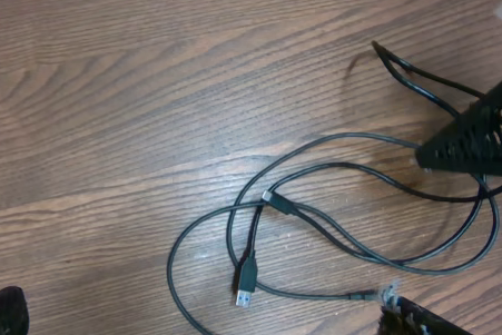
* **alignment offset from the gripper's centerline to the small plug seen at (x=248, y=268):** 0.034 m to the right, 0.128 m down
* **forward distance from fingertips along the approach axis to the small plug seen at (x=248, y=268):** 0.172 m
